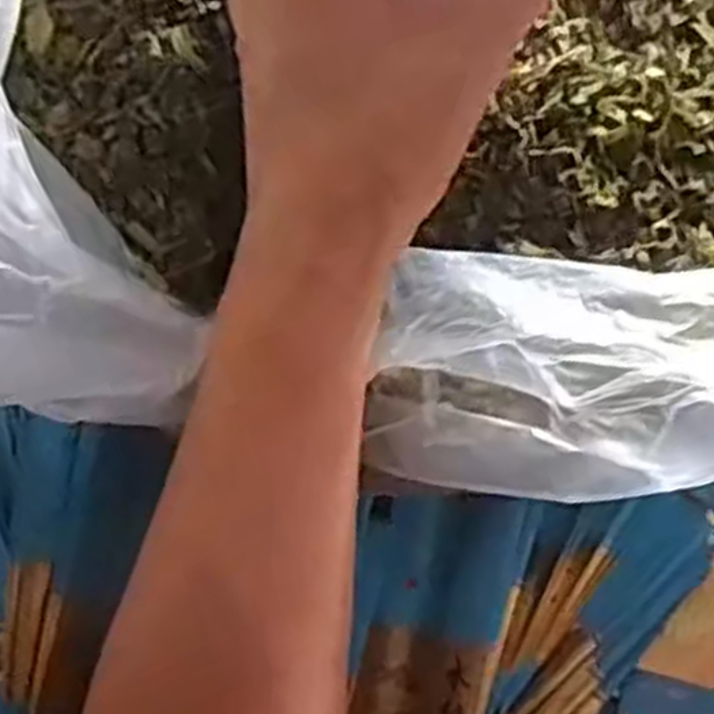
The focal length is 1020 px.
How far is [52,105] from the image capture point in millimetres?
293

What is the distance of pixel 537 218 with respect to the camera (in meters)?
0.317

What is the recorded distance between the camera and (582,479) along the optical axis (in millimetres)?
288

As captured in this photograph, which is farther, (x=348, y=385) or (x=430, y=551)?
(x=430, y=551)

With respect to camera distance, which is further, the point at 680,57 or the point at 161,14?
the point at 680,57

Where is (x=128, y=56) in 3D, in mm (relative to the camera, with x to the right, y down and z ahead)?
(-61, -80, 285)

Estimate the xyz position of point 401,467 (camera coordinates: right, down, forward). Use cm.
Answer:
(1.4, 3.4, 31.0)

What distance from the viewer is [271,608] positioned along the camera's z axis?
0.280 metres

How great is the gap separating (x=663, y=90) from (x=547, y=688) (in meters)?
0.203

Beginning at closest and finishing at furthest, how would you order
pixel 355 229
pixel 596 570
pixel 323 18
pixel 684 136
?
1. pixel 323 18
2. pixel 355 229
3. pixel 684 136
4. pixel 596 570

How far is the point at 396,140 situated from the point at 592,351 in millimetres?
72

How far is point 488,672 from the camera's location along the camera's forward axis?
13.56 inches

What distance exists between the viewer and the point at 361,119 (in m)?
0.245

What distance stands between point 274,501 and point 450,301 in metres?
0.074

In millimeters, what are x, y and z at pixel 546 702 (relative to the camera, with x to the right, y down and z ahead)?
(67, 123, 352)

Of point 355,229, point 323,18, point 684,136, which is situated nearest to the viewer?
point 323,18

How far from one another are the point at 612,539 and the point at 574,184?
0.126m

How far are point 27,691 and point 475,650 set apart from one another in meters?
0.153

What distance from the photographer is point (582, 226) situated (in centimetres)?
31.6

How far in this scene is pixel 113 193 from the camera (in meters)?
0.293

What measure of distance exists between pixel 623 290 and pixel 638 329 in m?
0.014

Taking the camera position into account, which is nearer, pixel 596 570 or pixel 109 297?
pixel 109 297

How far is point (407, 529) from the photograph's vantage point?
1.255 feet
